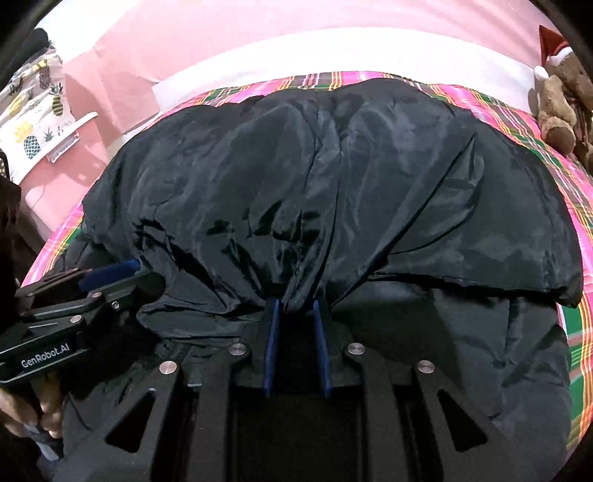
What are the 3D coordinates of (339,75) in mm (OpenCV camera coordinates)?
(120, -469, 478)

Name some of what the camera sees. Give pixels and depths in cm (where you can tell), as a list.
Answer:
- brown teddy bear (560, 111)
- large black padded jacket (334, 178): 11.9 cm
- pineapple-print fabric (33, 122)

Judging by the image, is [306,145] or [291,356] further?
[306,145]

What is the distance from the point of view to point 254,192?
0.423 ft

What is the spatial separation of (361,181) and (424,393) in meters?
0.104

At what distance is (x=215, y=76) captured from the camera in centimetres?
57.5

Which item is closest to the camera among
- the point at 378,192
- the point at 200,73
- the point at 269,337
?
the point at 269,337

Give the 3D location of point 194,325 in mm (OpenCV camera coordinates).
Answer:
(-59, 44, 118)

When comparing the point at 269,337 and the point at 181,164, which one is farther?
the point at 181,164

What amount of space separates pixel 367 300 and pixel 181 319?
0.107 metres

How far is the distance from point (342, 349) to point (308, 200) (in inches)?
3.02

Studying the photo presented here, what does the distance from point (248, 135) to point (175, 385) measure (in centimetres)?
13.5

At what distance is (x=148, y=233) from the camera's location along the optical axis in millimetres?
141

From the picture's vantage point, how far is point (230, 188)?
0.127 meters

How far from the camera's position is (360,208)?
0.115 metres

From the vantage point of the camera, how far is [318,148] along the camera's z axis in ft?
0.408

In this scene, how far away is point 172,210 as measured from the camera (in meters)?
0.133

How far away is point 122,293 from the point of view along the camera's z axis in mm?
104
